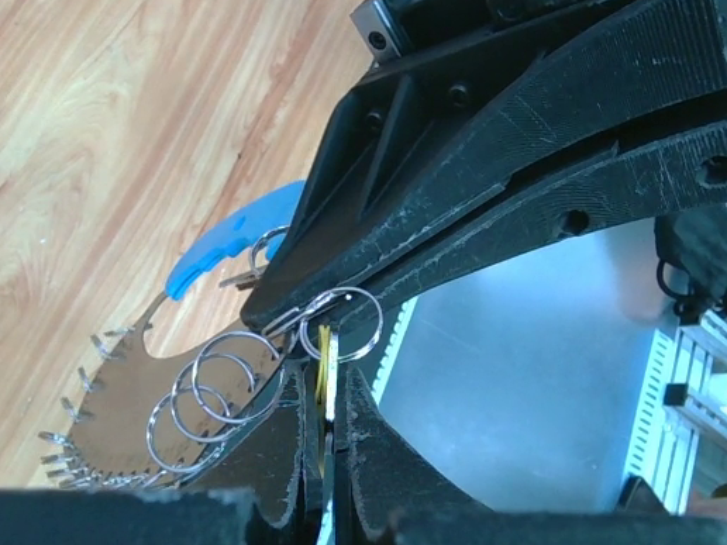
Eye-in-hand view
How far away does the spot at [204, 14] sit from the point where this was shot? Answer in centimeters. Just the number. 49.6
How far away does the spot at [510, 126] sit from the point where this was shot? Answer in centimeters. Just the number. 13.6
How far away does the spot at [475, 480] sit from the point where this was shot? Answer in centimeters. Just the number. 57.3
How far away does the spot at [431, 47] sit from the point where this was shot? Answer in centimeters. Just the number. 17.3
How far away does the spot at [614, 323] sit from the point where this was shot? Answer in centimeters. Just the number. 71.9
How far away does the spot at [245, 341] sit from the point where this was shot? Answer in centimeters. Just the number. 16.5
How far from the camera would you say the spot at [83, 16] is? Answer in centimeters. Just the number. 44.2
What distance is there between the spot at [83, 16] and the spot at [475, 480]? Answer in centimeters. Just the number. 51.2
